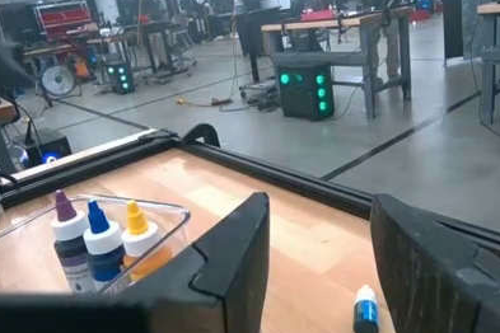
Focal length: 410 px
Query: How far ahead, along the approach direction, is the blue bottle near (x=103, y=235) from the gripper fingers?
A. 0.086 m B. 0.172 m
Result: B.
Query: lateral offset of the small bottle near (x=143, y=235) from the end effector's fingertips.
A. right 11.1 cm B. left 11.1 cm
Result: B.
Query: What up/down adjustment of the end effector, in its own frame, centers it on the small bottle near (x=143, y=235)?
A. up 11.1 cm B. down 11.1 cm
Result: B.
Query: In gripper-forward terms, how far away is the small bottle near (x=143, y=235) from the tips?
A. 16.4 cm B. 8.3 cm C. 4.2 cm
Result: A.
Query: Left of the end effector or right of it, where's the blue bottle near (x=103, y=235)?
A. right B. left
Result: B.
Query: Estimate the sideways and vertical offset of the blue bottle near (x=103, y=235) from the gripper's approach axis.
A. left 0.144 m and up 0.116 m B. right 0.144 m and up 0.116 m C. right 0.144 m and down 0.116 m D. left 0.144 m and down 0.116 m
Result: D.
